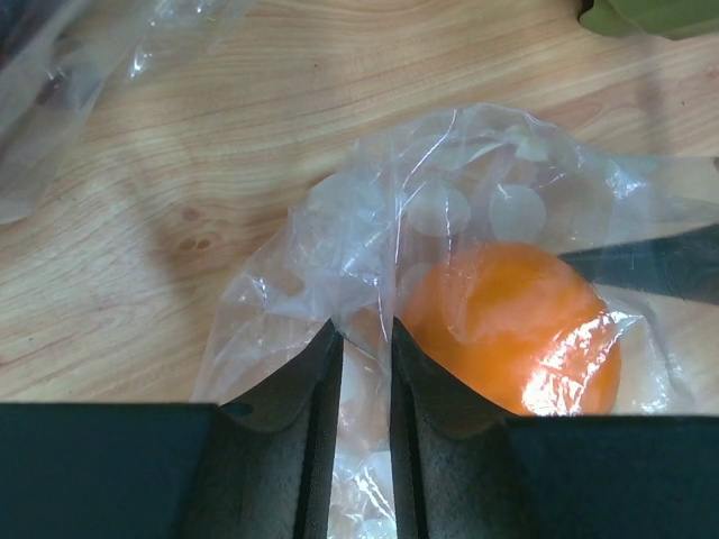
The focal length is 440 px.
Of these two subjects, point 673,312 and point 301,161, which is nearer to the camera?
point 301,161

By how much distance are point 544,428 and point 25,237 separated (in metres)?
0.16

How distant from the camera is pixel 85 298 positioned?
0.15 meters

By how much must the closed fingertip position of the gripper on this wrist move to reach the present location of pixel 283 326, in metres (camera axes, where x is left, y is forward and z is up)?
(0.030, 0.017, 0.000)

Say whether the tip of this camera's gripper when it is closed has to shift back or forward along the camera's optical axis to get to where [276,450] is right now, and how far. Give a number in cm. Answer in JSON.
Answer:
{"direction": "back", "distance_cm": 10.6}

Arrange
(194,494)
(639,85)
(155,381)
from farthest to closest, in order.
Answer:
(639,85) > (155,381) > (194,494)

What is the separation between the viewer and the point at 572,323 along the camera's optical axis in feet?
0.47

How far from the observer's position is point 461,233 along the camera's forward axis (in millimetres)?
183

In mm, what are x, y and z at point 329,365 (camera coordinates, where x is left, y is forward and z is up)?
(9, 104, -22)

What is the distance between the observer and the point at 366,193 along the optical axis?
171 mm

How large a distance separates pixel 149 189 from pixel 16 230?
4.1cm

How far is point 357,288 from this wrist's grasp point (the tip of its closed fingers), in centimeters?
2.2

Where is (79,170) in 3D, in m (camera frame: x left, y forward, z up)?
(0.092, 0.138, 0.033)

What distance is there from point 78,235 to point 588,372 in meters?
0.17

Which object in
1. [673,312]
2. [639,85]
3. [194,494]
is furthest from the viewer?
[673,312]

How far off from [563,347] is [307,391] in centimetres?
9.1

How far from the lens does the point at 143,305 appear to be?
153mm

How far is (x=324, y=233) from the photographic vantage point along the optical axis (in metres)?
0.17

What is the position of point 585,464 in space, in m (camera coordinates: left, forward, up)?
(-0.015, 0.031, -0.014)

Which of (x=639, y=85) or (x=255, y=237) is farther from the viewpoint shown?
(x=639, y=85)

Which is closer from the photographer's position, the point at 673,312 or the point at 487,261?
the point at 487,261

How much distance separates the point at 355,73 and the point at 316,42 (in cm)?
1.8

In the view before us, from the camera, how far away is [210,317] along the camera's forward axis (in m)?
0.16

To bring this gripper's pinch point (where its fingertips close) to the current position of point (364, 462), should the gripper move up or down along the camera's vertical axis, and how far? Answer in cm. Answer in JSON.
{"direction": "down", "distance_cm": 5.7}

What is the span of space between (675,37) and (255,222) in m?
0.18

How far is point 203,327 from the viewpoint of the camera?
0.16m

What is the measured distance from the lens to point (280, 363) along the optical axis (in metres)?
0.17
